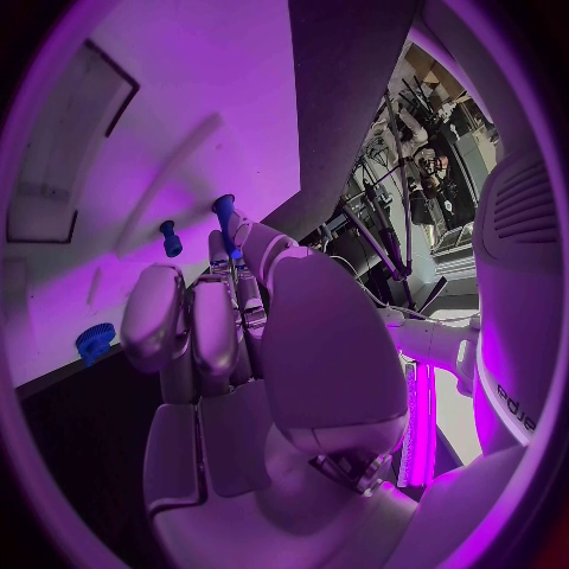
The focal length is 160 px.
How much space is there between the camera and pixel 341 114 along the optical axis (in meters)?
0.119

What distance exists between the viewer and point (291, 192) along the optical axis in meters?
0.214

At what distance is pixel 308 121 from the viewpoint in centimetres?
11.1

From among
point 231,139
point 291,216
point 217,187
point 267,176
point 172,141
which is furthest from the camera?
point 291,216

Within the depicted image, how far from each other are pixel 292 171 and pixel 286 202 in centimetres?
6.6

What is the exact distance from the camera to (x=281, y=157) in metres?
0.134

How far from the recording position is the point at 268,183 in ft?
0.519

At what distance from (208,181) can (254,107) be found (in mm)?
54

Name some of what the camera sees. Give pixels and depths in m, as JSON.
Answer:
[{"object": "slim blue peg", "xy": [224, 212], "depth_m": 0.121}]

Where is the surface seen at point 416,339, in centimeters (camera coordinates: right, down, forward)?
(35.6, 11.6, 31.7)

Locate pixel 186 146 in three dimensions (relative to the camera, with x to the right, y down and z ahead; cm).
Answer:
(-5.3, -6.3, 6.8)

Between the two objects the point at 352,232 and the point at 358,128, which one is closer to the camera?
the point at 358,128

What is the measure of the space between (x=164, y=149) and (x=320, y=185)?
0.830ft

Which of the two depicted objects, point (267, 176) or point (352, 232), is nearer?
point (267, 176)

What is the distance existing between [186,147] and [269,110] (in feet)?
0.187

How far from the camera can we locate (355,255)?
141.1cm

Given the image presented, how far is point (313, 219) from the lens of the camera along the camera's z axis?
451 mm

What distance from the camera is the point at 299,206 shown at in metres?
0.286
